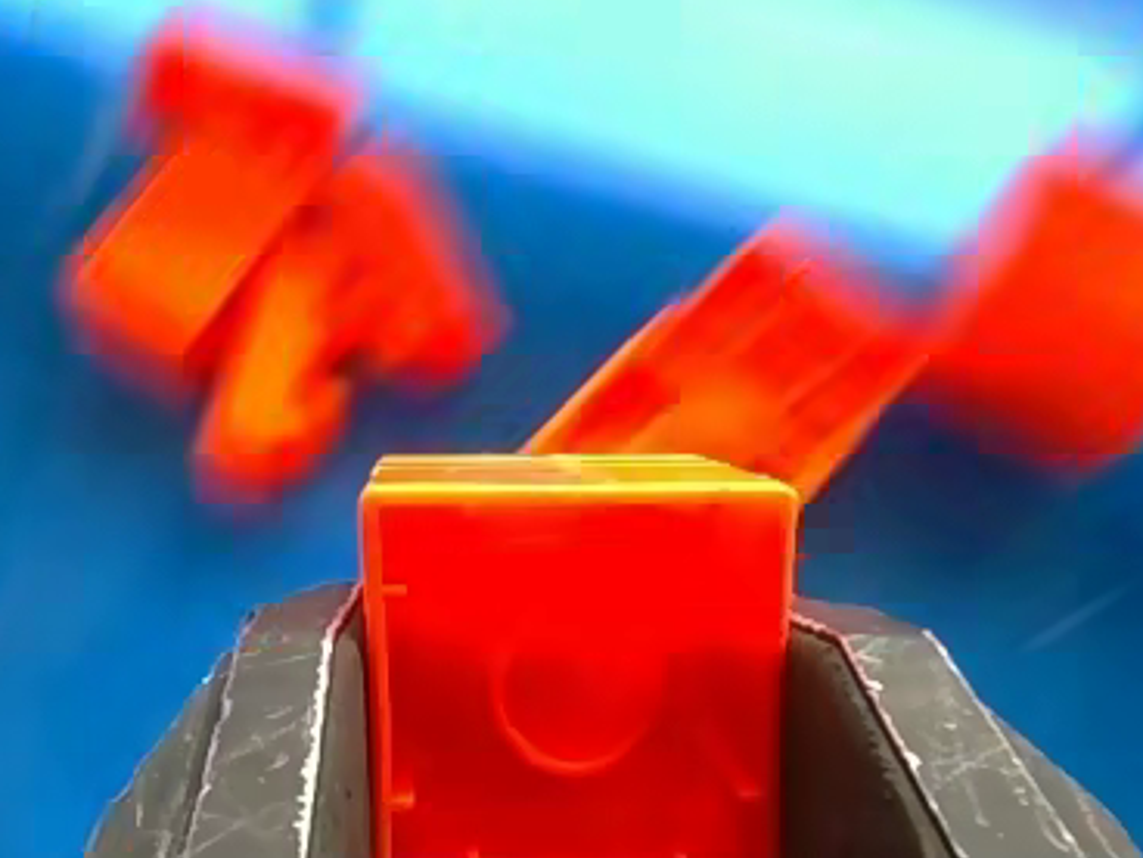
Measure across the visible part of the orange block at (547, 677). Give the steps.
True size: about 3.0 cm
Opposite edges: (368, 677), (781, 677)
Size in pixels = 781 - 368 = 413 px
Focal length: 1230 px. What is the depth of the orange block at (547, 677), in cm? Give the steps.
Depth = focal length * true size / size in pixels = 1230 * 3.0 / 413 = 8.9 cm
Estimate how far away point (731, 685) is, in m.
0.089
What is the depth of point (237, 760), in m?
0.070
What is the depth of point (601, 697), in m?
0.090
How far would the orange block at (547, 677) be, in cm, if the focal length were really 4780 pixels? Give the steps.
Depth = focal length * true size / size in pixels = 4780 * 3.0 / 413 = 34.7 cm
